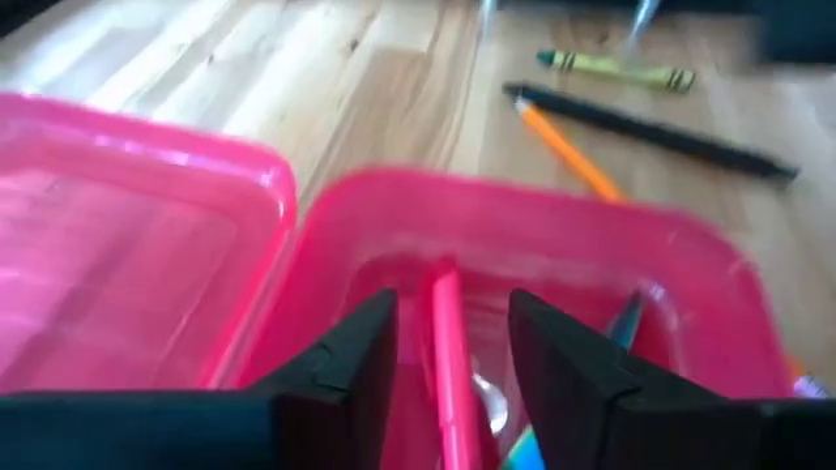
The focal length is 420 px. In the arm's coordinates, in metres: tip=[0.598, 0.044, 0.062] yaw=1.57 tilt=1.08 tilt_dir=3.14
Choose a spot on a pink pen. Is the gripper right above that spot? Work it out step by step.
Pink pen: pixel (450, 353)
Going straight down, the gripper lands at: (454, 359)
Gap right in the picture ≈ -0.001 m
Gap up in the picture ≈ 0.002 m
Picture right, in the arm's axes = (cos(yaw), sin(yaw)) = (cos(1.57), sin(1.57)) = (0.001, 1.000)
Picture up, in the arm's axes = (-sin(yaw), cos(yaw)) = (-1.000, 0.001)
Move = gap right × picture right + gap up × picture up = -0.001 × (0.001, 1.000) + 0.002 × (-1.000, 0.001) = (-0.002, -0.001) m
Goal = tip + move = (0.598, 0.044) + (-0.002, -0.001) = (0.596, 0.043) m
Distance to move = √((-0.002)² + (-0.001)²) = 0.002 m
Lined up (within 0.02 m)? 0.002 < 0.02, so yes
